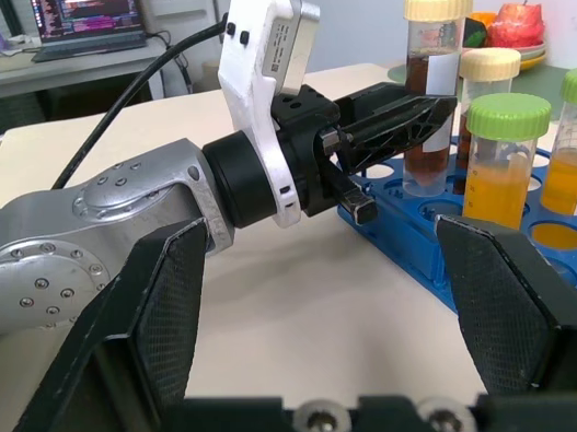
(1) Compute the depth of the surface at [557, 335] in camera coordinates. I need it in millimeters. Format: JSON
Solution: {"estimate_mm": 62}
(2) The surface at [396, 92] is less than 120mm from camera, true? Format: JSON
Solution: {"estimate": false}
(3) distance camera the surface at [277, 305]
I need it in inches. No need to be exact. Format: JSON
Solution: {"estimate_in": 11}
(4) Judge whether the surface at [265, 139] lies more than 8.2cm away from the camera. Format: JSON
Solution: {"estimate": true}
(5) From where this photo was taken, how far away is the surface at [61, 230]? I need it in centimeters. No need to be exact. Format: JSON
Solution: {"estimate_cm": 18}
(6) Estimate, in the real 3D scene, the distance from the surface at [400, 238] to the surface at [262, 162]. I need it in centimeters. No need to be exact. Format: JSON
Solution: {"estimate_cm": 12}
